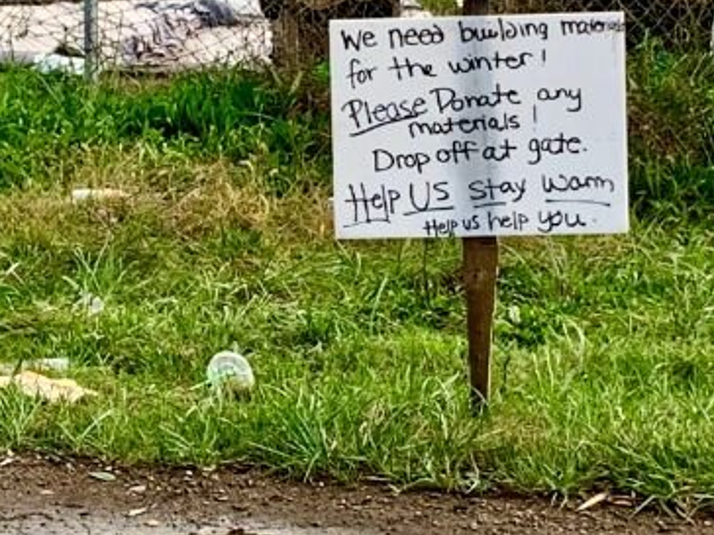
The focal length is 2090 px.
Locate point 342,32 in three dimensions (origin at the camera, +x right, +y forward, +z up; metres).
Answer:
(-0.04, 5.61, 0.63)

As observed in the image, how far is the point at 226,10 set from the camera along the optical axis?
9.98 meters

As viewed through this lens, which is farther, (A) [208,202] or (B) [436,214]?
(A) [208,202]

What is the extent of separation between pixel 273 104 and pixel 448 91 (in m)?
2.52

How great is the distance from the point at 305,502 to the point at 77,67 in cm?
368

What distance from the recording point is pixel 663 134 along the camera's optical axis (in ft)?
24.9

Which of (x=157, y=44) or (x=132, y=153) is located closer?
(x=132, y=153)

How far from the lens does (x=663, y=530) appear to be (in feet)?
17.2

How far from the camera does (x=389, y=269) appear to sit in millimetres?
7011

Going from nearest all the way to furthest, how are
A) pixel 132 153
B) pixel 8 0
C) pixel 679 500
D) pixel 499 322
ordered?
1. pixel 679 500
2. pixel 499 322
3. pixel 132 153
4. pixel 8 0

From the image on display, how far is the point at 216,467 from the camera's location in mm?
5613

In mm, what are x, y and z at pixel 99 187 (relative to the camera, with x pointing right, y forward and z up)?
(-933, 7620, 292)

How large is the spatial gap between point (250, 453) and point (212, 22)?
15.1 feet

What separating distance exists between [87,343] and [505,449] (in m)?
1.54

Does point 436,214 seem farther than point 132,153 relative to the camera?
No

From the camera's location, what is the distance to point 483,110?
18.5 feet

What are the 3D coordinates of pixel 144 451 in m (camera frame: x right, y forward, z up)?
(-0.57, 5.68, -0.49)

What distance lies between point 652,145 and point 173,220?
5.73ft

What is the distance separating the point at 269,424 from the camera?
5.70m

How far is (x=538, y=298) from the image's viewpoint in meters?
6.86

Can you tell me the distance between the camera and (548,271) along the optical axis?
6.97 metres

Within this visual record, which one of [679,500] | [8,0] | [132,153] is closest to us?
[679,500]

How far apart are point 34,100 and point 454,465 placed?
130 inches
